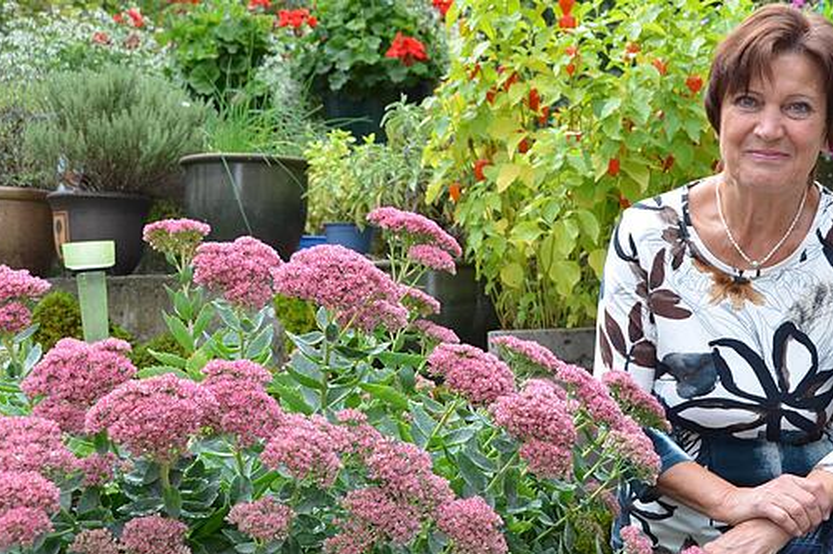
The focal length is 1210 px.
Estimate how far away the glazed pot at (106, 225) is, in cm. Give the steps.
Edges: (48, 205), (152, 205)
Actual size: about 35.9 cm
Size in the image = 152 - 48 = 104 px
Distance from the camera = focal length * actual size / size in the image = 1210 * 35.9 / 104 = 417.7 cm
